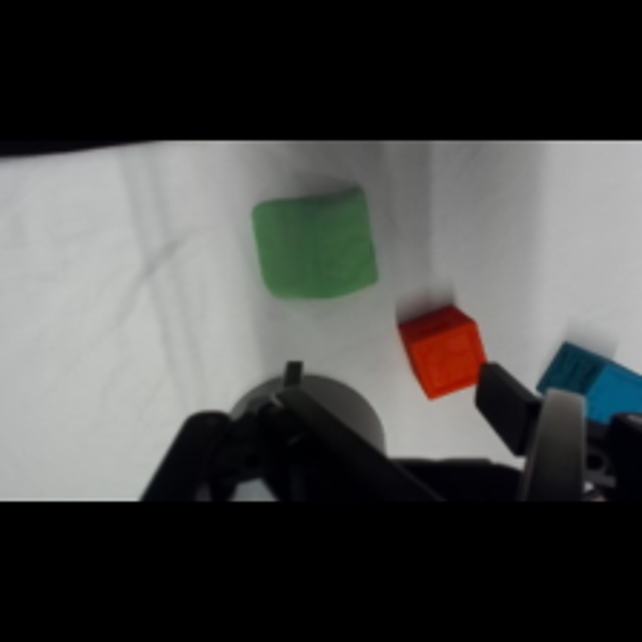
the camera and the green triangle at column 316, row 245 less than 20 in apart?
[A] Yes
[B] No
[A] Yes
camera to pixel column 508, row 356 distance pls
[A] 13.4 in
[B] 6.1 in
[A] 13.4 in
Give me the range from the camera to pixel column 439, row 322.
[A] 6.8 in
[B] 11.9 in
[B] 11.9 in
Is it more than 30 in from the camera to pixel column 540, row 336?
[A] Yes
[B] No
[B] No
Could you estimate how far the red block at column 442, row 348 is from the camera?
[A] 7.4 in
[B] 11.2 in
[C] 16.9 in
[D] 4.9 in
[B] 11.2 in
Let me know the depth of the blue cube at column 591, row 379.
[A] 18.7 in
[B] 11.7 in
[C] 30.0 in
[B] 11.7 in
